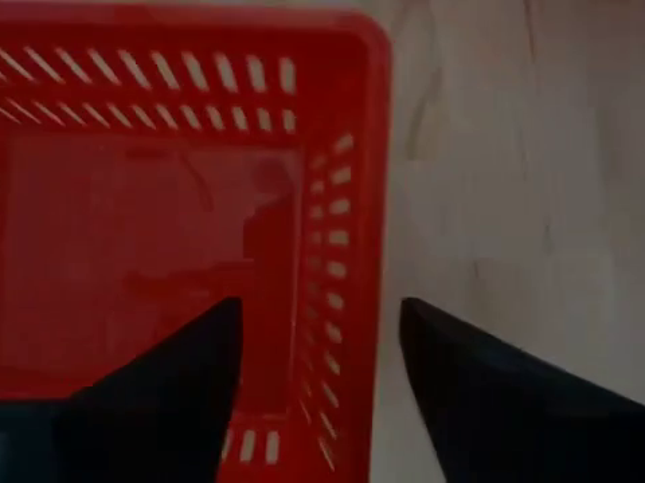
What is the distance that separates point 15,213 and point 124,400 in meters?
0.105

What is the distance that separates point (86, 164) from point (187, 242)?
0.040m

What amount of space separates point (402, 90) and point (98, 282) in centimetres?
11.4

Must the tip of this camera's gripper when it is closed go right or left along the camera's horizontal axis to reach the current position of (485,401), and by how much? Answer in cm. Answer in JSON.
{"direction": "right", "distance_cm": 2.5}

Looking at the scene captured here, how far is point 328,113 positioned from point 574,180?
0.087 m

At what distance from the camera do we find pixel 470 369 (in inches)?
3.02

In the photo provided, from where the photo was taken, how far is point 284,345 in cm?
13.5

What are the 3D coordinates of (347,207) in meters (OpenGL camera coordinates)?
(0.005, 0.007, -0.097)

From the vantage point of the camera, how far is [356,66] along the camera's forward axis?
0.291 ft

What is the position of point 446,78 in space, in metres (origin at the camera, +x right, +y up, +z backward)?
(0.039, 0.052, -0.142)

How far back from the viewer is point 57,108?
0.375 feet

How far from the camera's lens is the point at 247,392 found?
13.4 cm

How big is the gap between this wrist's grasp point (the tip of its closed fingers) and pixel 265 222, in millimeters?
40

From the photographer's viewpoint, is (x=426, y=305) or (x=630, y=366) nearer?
(x=426, y=305)

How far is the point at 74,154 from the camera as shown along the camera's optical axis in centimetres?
12.9

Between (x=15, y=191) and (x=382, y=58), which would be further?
(x=15, y=191)

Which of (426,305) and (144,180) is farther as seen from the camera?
(144,180)

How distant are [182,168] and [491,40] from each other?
0.106 metres

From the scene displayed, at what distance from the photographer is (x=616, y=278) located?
5.74 inches

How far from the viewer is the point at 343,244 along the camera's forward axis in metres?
0.099

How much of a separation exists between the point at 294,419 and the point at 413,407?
0.039 meters

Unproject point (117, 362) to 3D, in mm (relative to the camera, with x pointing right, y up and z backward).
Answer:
(-65, -38, -132)

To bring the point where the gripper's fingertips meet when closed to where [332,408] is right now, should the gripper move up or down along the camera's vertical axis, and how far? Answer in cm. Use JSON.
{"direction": "down", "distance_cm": 1.8}

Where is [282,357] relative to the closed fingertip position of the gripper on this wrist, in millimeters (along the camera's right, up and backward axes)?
(-14, -16, -25)

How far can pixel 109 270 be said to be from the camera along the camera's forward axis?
0.428ft
